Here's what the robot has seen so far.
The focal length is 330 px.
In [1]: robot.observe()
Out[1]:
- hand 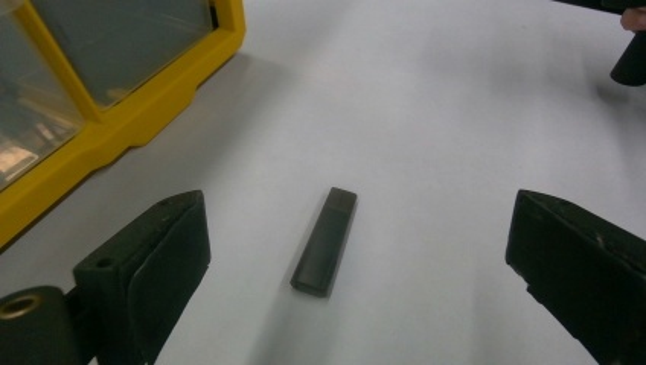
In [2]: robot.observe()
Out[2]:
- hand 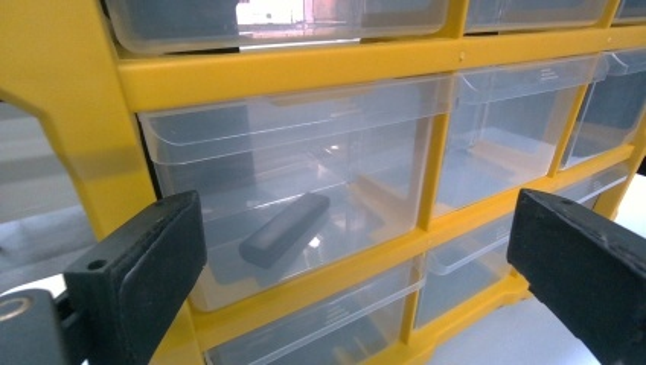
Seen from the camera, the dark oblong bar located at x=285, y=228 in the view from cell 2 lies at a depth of 13 cm.
